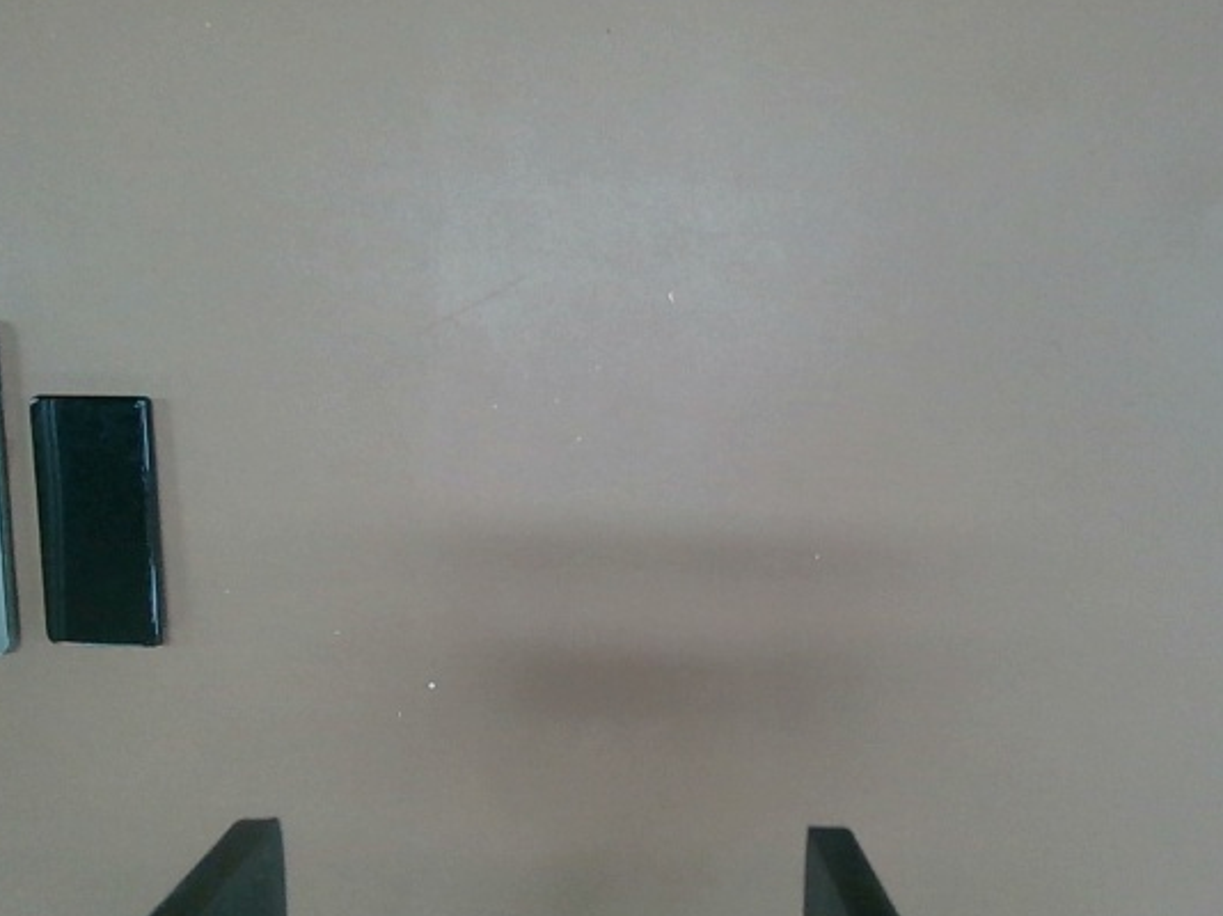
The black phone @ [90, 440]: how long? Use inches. 6.1 inches
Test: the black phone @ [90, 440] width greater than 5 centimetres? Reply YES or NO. YES
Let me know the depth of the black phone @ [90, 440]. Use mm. 543 millimetres
